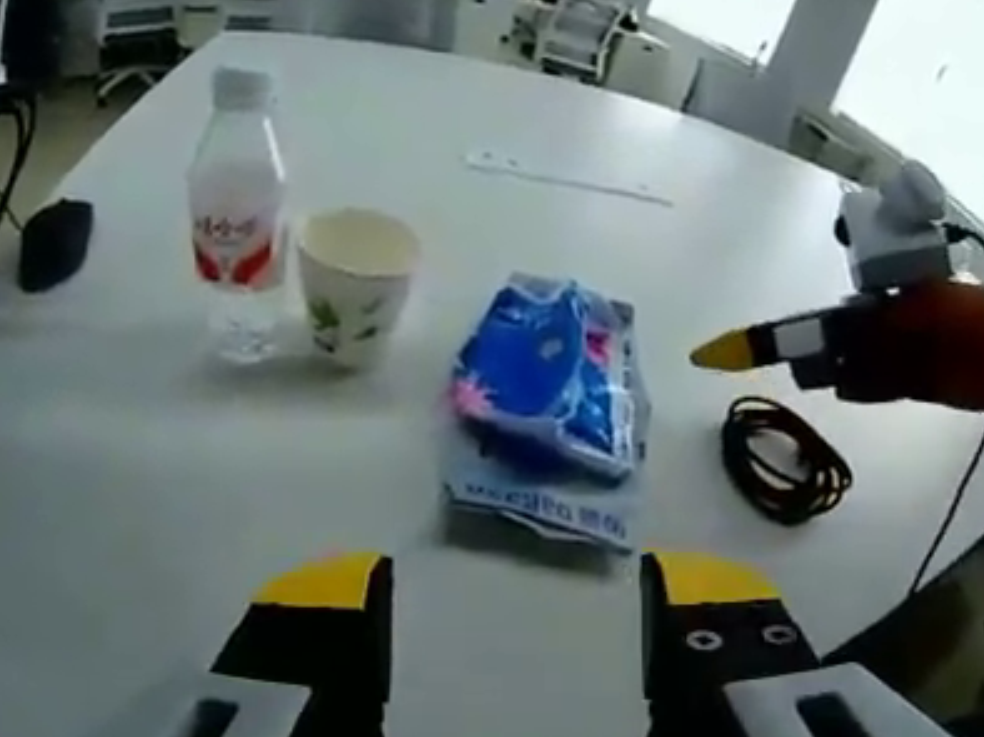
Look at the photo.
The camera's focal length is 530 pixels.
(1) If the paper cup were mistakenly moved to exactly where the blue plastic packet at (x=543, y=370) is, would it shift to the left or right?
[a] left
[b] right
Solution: b
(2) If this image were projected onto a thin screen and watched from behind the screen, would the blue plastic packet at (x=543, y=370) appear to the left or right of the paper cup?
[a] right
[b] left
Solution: b
